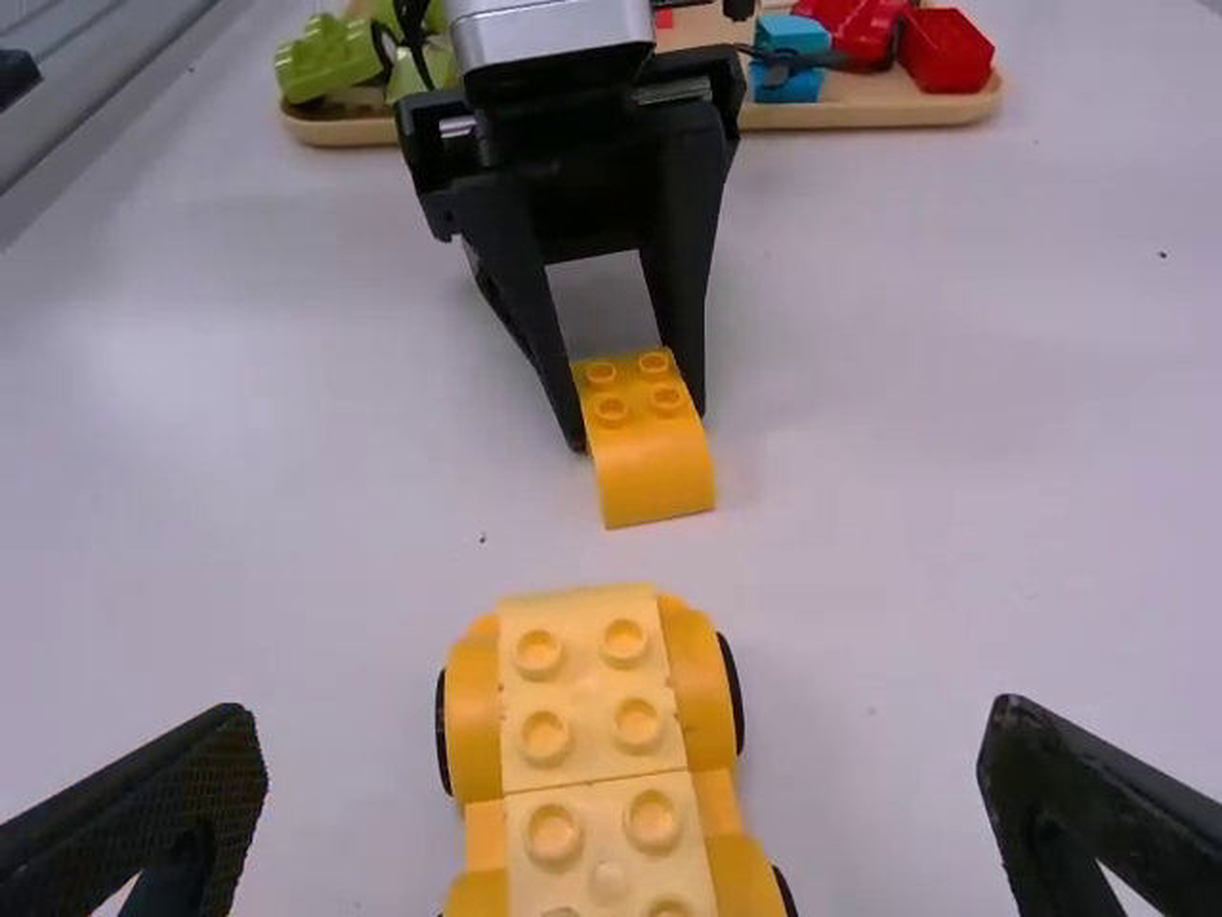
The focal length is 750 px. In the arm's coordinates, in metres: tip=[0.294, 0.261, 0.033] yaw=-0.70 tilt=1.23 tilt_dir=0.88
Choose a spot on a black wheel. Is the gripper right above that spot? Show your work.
Black wheel: at (739, 721)
Going straight down, the gripper lands at: (622, 835)
Gap right in the image ≈ 0.024 m
Gap up in the image ≈ 0.029 m
Image right, in the arm's axes = (cos(yaw), sin(yaw)) = (cos(-0.70), sin(-0.70)) = (0.765, -0.644)
Image up, in the arm's axes = (-sin(yaw), cos(yaw)) = (0.644, 0.765)
Move = gap right · image right + gap up · image up = 0.024 · (0.765, -0.644) + 0.029 · (0.644, 0.765) = (0.037, 0.007) m
Target = tip + move = (0.294, 0.261) + (0.037, 0.007) = (0.331, 0.268) m
Distance to move = √(0.037² + 0.007²) = 0.038 m
Lined up (within 0.02 m)? 0.038 ≥ 0.02, so no
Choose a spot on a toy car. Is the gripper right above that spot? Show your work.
Toy car: at (592, 730)
Going straight down, the gripper lands at: (622, 835)
Gap right in the image ≈ -0.004 m
Gap up in the image ≈ 0.017 m
Image right, in the arm's axes = (cos(yaw), sin(yaw)) = (cos(-0.70), sin(-0.70)) = (0.765, -0.644)
Image up, in the arm's axes = (-sin(yaw), cos(yaw)) = (0.644, 0.765)
Move = gap right · image right + gap up · image up = -0.004 · (0.765, -0.644) + 0.017 · (0.644, 0.765) = (0.008, 0.016) m
Target = tip + move = (0.294, 0.261) + (0.008, 0.016) = (0.302, 0.277) m
Distance to move = √(0.008² + 0.016²) = 0.018 m
Lined up (within 0.02 m)? 0.018 < 0.02, so yes
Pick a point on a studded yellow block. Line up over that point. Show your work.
Studded yellow block: at (646, 440)
Going straight down, the gripper lands at: (622, 835)
Gap right in the image ≈ 0.007 m
Gap up in the image ≈ 0.108 m
Image right, in the arm's axes = (cos(yaw), sin(yaw)) = (cos(-0.70), sin(-0.70)) = (0.765, -0.644)
Image up, in the arm's axes = (-sin(yaw), cos(yaw)) = (0.644, 0.765)
Move = gap right · image right + gap up · image up = 0.007 · (0.765, -0.644) + 0.108 · (0.644, 0.765) = (0.075, 0.078) m
Target = tip + move = (0.294, 0.261) + (0.075, 0.078) = (0.369, 0.339) m
Distance to move = √(0.075² + 0.078²) = 0.108 m
Lined up to begin with (within 0.02 m)? 0.108 ≥ 0.02, so no
